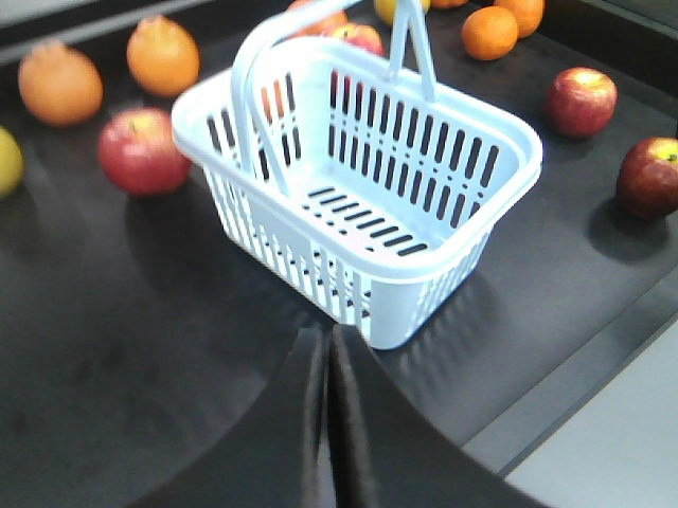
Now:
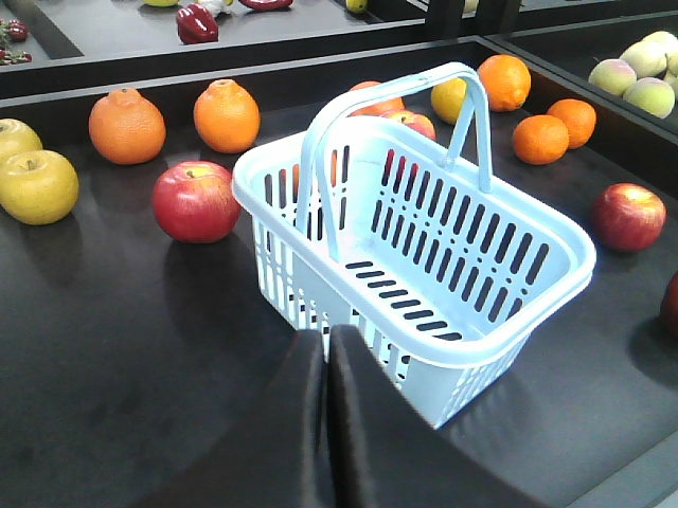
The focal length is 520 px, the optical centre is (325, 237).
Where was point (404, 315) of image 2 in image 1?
[370, 235]
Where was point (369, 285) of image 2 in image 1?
[333, 211]
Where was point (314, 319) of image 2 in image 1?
[279, 253]
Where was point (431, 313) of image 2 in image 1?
[396, 228]
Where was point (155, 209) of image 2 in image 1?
[104, 167]
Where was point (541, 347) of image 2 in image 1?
[504, 244]
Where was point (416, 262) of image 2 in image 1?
[376, 181]
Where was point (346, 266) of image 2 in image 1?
[309, 196]
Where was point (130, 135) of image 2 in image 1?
[64, 92]
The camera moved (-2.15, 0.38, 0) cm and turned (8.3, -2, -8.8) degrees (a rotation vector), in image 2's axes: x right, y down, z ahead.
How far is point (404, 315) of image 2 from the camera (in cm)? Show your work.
Match in image 1: (370, 235)
Lens distortion: small
Without the rotation = (370, 235) rotated by (-8.3, 2, 8.8) degrees = (383, 319)
Parallax in x = 383 - 404 = -21 px
Pixels from centre = 383 - 325 = 58 px
Depth = (focal length * move right - pixels from centre * move ahead) / parallax = (520 * (-2.15) - 58 * 0) / (-21) = (-1118 - 0) / (-21) = -1118 / (-21) = 53.2 cm
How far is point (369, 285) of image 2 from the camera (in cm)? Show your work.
Match in image 1: (333, 211)
Lens distortion: small
Without the rotation = (333, 211) rotated by (-8.3, 2, 8.8) degrees = (349, 289)
Parallax in x = 349 - 369 = -20 px
Pixels from centre = 349 - 325 = 24 px
Depth = (focal length * move right - pixels from centre * move ahead) / parallax = (520 * (-2.15) - 24 * 0) / (-20) = (-1118 - 0) / (-20) = -1118 / (-20) = 55.9 cm
